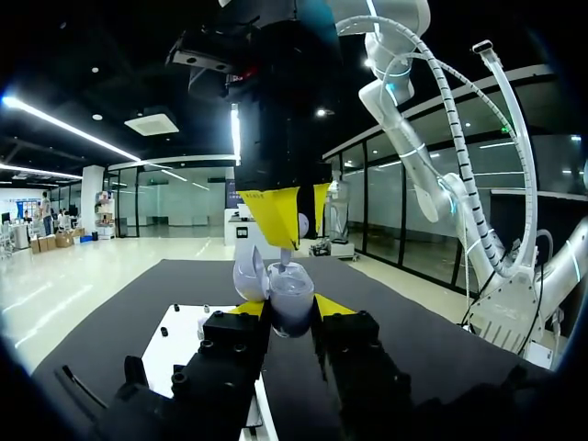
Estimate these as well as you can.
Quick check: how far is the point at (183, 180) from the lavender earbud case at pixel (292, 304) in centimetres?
Straight line: 556.9 cm.
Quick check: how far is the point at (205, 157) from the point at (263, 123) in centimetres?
Straight line: 534.6 cm.
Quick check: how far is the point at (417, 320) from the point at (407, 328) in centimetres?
Straight line: 3.8 cm.
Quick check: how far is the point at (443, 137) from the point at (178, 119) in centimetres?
Straight line: 444.2 cm.
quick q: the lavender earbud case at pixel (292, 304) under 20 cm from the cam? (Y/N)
Y
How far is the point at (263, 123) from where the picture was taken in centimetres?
About 8.7 cm from the camera.
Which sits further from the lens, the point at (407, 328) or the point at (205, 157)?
The point at (205, 157), it's more distant.
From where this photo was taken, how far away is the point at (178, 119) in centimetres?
It's roughly 285.3 cm from the lens.
